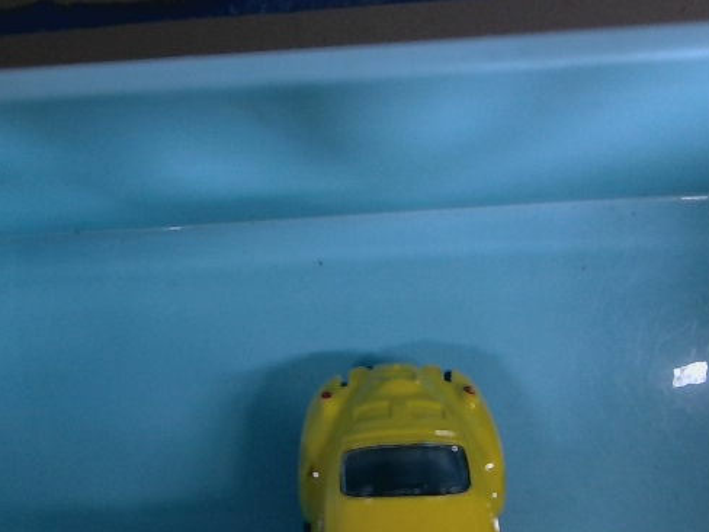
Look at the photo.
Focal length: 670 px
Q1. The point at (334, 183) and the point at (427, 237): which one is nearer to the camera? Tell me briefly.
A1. The point at (334, 183) is closer to the camera.

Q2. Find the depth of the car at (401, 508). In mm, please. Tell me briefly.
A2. The depth is 126 mm.

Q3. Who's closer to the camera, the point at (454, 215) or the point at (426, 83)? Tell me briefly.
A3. I'd say the point at (426, 83).

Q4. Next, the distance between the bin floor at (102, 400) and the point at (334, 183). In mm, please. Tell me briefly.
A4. roughly 93 mm

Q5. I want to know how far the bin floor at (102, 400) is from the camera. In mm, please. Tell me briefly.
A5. 185 mm or so.

